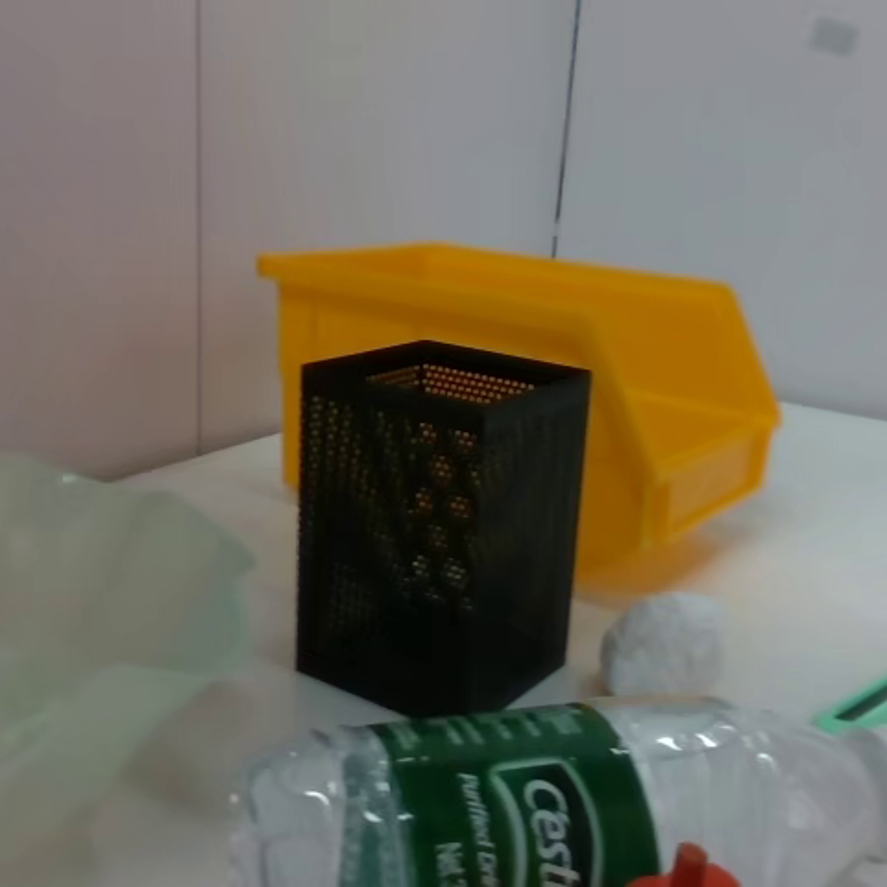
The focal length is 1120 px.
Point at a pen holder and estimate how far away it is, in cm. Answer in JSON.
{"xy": [440, 453], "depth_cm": 33.3}
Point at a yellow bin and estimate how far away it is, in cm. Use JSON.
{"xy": [682, 401], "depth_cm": 55.1}
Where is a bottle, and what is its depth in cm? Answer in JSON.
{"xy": [568, 795], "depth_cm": 22.7}
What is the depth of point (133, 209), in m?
0.560
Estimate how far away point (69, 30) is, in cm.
51.0
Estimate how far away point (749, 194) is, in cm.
83.6
